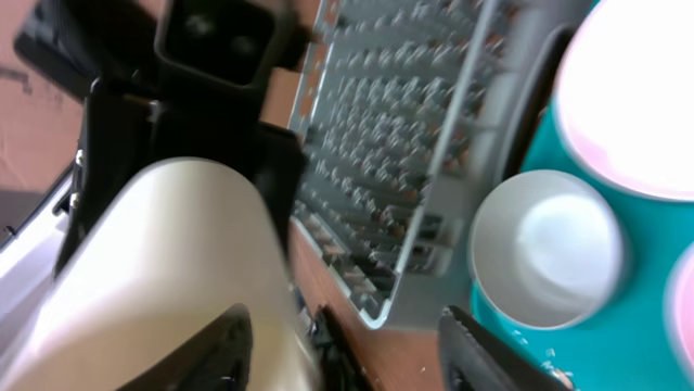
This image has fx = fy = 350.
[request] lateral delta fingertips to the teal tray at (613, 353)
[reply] Right by 19.0 centimetres.
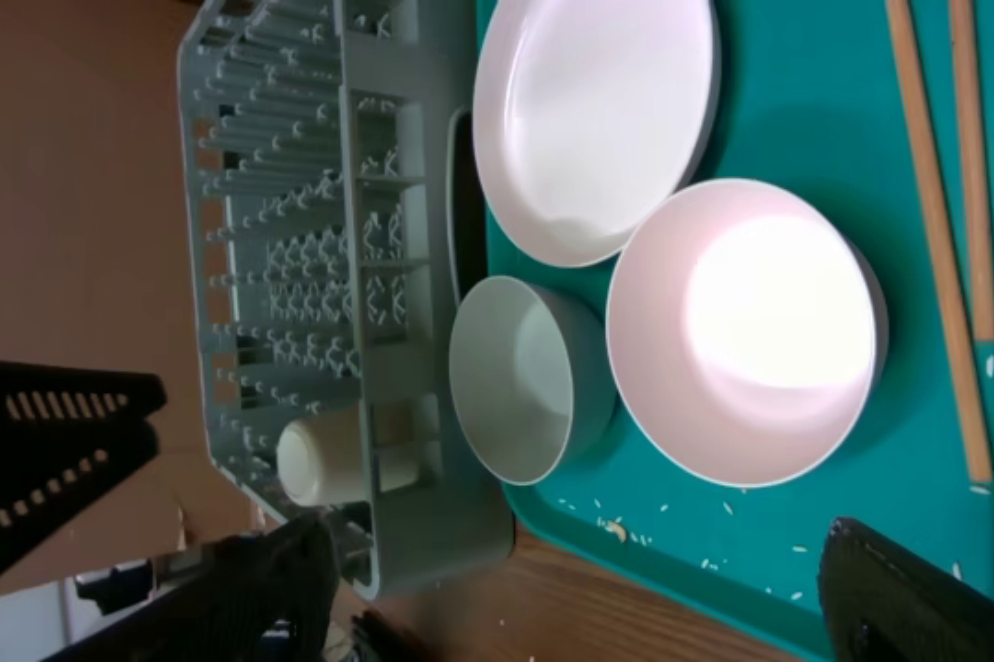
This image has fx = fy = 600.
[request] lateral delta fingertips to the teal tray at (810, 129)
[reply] Right by 9.7 centimetres.
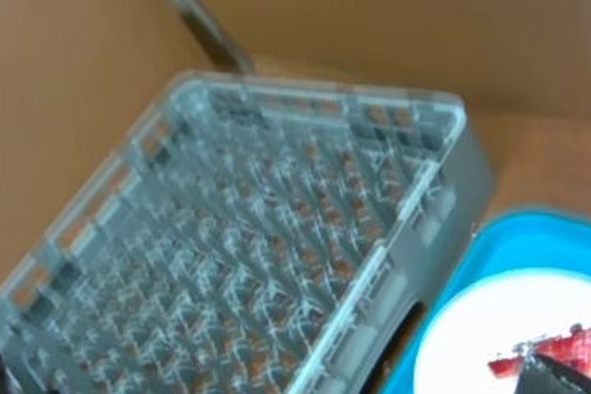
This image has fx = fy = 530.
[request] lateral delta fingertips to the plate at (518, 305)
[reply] Right by 21.4 centimetres.
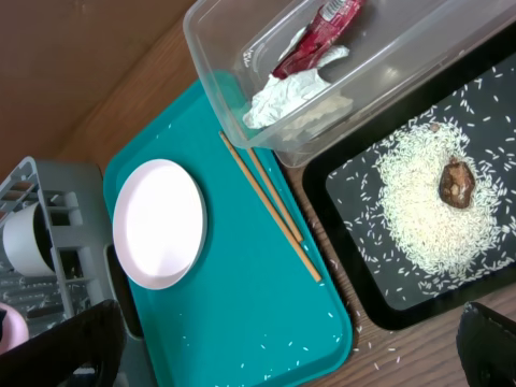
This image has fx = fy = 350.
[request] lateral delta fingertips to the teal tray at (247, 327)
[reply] Left by 5.3 centimetres.
